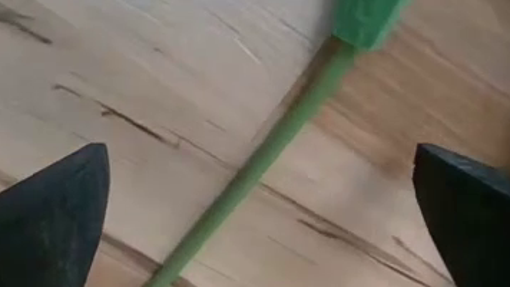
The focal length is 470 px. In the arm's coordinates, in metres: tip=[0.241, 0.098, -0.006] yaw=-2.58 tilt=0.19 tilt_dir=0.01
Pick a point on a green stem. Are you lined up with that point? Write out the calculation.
Green stem: pixel (231, 198)
Where the gripper would land: (271, 150)
Offset right in the image ~ -0.009 m
Offset up in the image ~ -0.013 m
Image right, in the arm's axes = (cos(yaw), sin(yaw)) = (cos(-2.58), sin(-2.58)) = (-0.846, -0.533)
Image up, in the arm's axes = (-sin(yaw), cos(yaw)) = (0.533, -0.846)
Move = offset right * image right + offset up * image up = -0.009 * (-0.846, -0.533) + (-0.013) * (0.533, -0.846) = (0.001, 0.016) m
New position = tip + move = (0.241, 0.098) + (0.001, 0.016) = (0.242, 0.114) m
Length of the move = sqrt(0.001**2 + 0.016**2) = 0.016 m
Lined up (within 0.02 m)? 0.016 < 0.02, so yes
